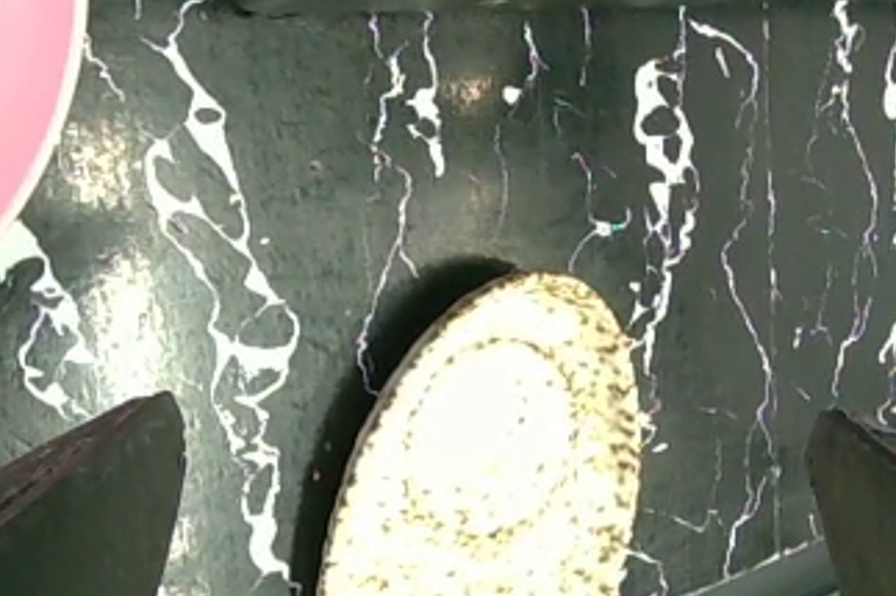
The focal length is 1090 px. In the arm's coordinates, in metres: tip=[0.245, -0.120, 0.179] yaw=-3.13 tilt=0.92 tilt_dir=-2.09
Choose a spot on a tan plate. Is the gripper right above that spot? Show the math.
Tan plate: pixel (472, 561)
Going straight down, the gripper lands at: (159, 296)
Gap right in the image: about 0.097 m
Gap up in the image: about -0.091 m
Image right, in the arm's axes = (cos(yaw), sin(yaw)) = (cos(-3.13), sin(-3.13)) = (-1.000, -0.012)
Image up, in the arm's axes = (-sin(yaw), cos(yaw)) = (0.012, -1.000)
Move = gap right * image right + gap up * image up = 0.097 * (-1.000, -0.012) + (-0.091) * (0.012, -1.000) = (-0.098, 0.090) m
Target = tip + move = (0.245, -0.120) + (-0.098, 0.090) = (0.147, -0.030) m
Length of the move = sqrt((-0.098)^2 + 0.090^2) = 0.133 m
Lined up (within 0.02 m)? 0.133 >= 0.02, so no
